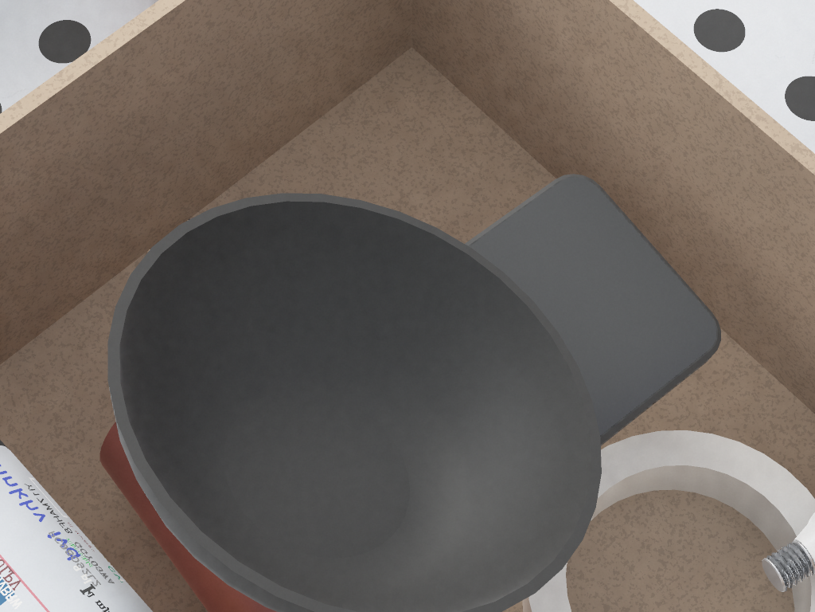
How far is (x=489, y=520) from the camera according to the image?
449 mm

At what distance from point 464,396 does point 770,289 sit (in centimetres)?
11.9

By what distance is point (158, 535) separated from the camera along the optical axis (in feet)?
1.636

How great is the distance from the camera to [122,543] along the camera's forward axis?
0.540m

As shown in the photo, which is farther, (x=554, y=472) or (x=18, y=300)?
(x=18, y=300)

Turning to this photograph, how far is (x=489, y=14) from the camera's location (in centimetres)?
55.8

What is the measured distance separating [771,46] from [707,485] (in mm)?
185

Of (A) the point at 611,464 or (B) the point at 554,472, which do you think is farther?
(A) the point at 611,464

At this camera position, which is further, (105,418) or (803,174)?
(105,418)

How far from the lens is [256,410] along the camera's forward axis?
456mm

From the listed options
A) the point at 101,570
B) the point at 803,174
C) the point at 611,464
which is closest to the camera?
the point at 101,570

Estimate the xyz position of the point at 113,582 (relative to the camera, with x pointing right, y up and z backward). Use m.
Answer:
(-0.075, -0.070, -0.420)

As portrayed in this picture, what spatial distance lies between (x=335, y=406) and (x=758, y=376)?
173mm

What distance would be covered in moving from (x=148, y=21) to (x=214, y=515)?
152mm

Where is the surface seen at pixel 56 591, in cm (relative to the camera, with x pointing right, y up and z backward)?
(-8.6, -7.0, -40.5)

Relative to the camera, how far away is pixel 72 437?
556 millimetres

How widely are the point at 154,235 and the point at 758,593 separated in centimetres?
23.9

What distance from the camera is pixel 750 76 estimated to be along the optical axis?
2.043ft

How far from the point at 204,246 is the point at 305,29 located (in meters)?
0.136

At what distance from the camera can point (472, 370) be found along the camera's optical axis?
473mm

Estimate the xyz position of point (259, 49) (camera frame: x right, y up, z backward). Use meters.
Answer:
(-0.049, 0.084, -0.543)

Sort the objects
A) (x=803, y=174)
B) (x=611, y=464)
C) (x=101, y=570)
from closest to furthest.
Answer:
(x=101, y=570), (x=803, y=174), (x=611, y=464)

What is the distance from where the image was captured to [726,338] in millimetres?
573
